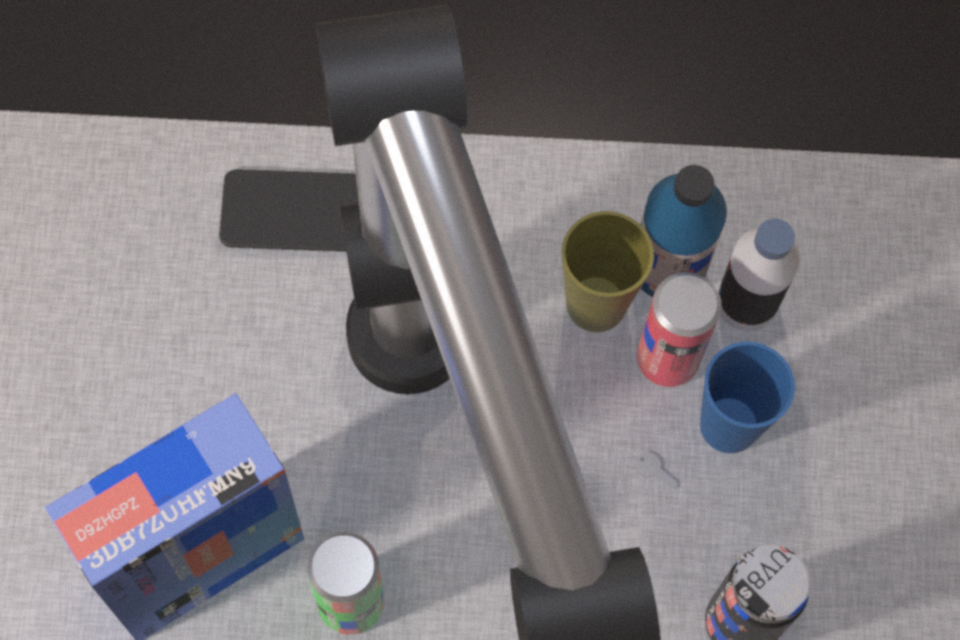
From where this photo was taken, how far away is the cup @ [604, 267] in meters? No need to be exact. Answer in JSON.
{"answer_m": 1.6}
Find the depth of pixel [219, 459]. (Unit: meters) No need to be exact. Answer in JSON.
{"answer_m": 1.3}
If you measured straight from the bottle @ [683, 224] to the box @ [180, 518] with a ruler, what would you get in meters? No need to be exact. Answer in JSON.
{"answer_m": 0.5}
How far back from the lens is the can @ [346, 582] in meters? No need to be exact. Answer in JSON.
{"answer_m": 1.4}
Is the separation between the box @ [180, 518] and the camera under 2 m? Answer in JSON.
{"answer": true}
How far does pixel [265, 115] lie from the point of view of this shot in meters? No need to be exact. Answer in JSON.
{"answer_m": 2.4}
